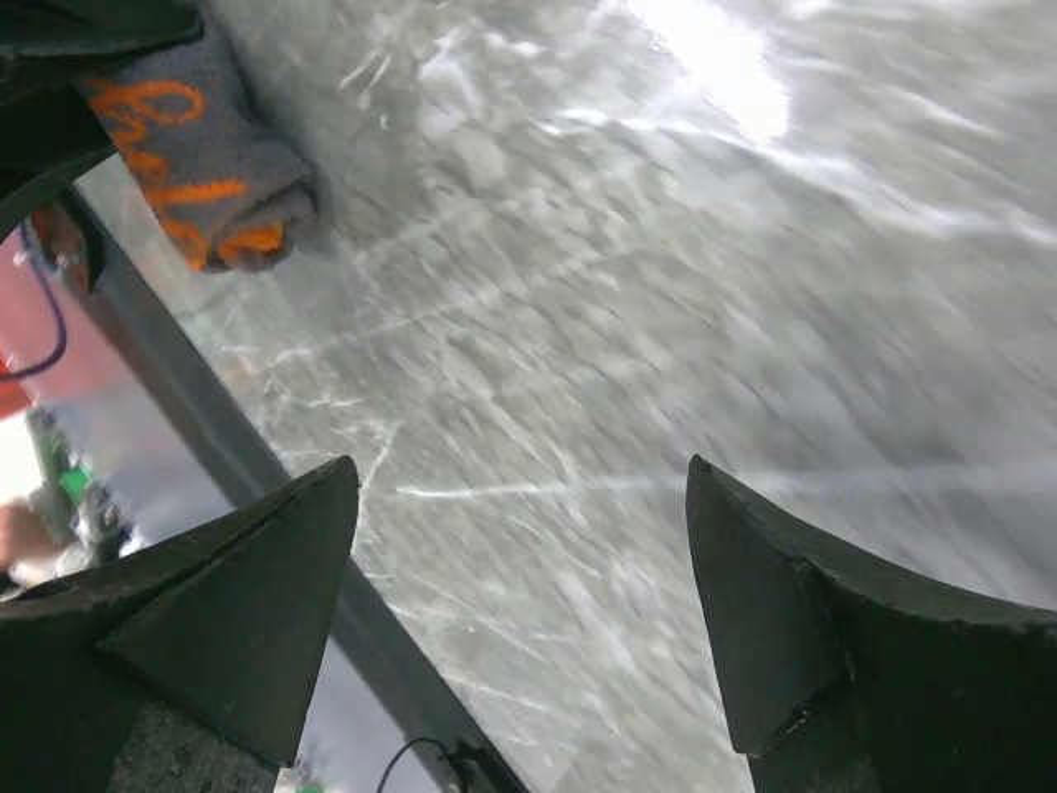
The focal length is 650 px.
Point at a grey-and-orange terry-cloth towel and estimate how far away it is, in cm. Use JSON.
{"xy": [225, 189], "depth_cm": 22.2}
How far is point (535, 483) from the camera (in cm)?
24.6
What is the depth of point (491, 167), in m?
0.193
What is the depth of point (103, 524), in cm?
80.6
